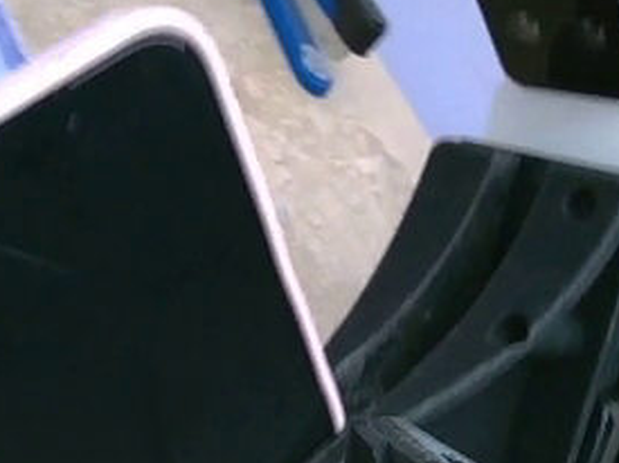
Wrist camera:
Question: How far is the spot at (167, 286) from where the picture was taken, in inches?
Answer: Its depth is about 6.7 inches.

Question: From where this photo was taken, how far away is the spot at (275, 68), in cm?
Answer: That's 63.4 centimeters.

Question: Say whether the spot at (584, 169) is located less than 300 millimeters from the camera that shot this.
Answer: Yes

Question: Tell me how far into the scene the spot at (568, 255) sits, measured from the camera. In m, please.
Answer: Depth: 0.223 meters.

